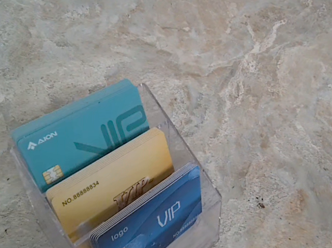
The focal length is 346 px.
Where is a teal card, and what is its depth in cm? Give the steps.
Pixel: (83, 139)
Edges: (24, 163), (143, 106)
Span in pixels = sqrt((143 - 24)^2 + (163 - 106)^2) = 132 px
Physical span: about 8.6 cm
Distance from the camera = focal length * physical span / span in pixels = 346 * 8.6 / 132 = 22.5 cm
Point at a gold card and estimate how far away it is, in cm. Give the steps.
Pixel: (115, 177)
Edges: (58, 217), (168, 150)
Span in pixels = sqrt((168 - 58)^2 + (217 - 150)^2) = 129 px
Physical span: about 8.4 cm
Distance from the camera = focal length * physical span / span in pixels = 346 * 8.4 / 129 = 22.5 cm
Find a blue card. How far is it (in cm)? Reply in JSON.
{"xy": [152, 226], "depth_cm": 23.9}
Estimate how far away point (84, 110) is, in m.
0.225
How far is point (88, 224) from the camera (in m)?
0.222
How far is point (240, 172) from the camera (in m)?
0.326
